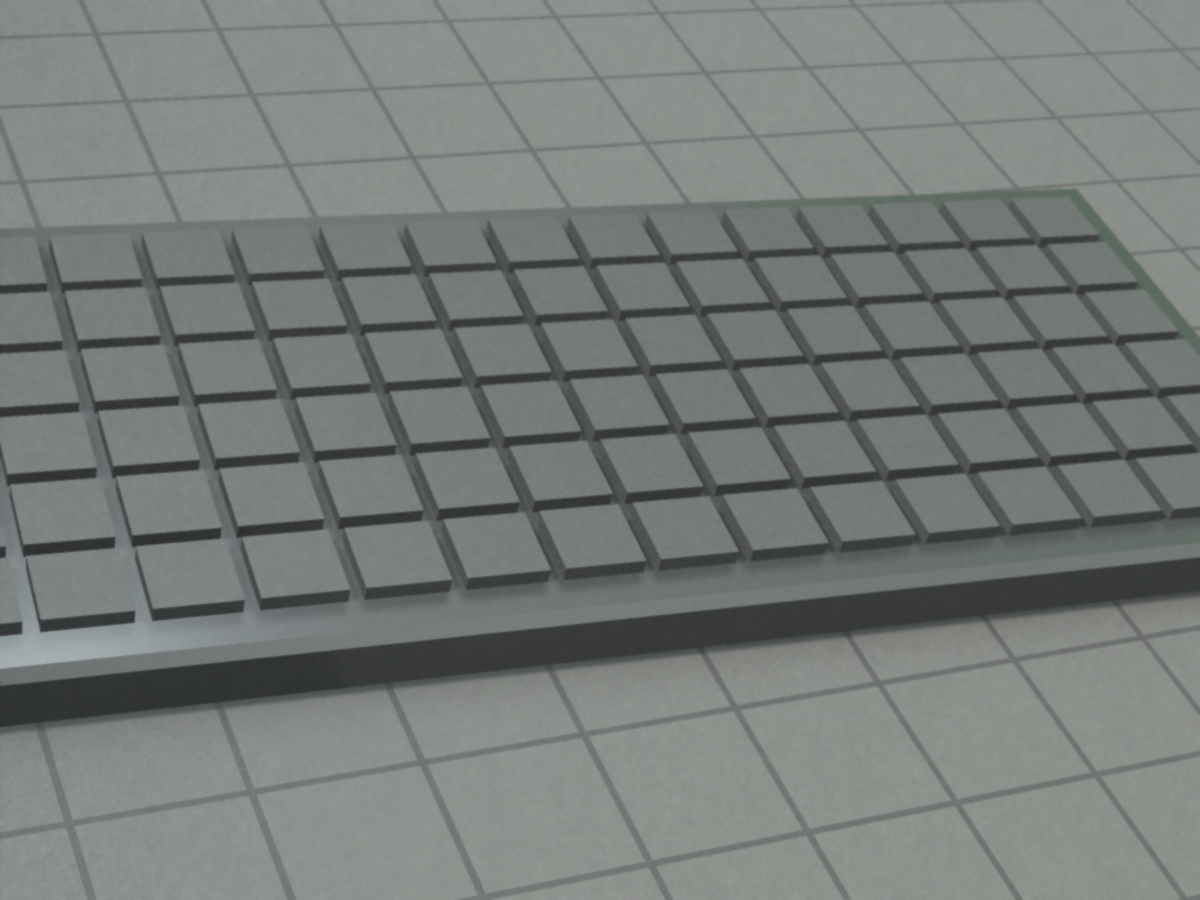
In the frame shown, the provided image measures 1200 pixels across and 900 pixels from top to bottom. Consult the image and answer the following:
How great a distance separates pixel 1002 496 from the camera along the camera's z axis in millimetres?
470

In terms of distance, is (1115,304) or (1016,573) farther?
(1115,304)

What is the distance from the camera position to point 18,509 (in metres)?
0.414

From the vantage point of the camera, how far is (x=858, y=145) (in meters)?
0.602

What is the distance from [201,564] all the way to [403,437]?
0.057 meters

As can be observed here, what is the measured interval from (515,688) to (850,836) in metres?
0.066

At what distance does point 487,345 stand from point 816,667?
95mm

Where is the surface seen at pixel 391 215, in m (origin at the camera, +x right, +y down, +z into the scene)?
(-0.046, -0.051, 0.513)

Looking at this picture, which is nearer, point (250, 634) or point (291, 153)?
point (250, 634)

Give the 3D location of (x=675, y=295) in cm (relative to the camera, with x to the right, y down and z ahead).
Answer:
(1.6, -3.3, 50.4)

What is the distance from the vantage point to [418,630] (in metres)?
0.415

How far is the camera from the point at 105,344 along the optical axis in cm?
45.7

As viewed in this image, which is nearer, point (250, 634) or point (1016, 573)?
point (250, 634)

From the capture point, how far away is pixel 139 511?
1.377 feet

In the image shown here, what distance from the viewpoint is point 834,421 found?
0.484 m

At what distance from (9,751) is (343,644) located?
59mm

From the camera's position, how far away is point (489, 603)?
42.2cm

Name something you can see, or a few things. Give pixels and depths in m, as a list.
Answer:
- keyboard (569, 437): 0.462 m
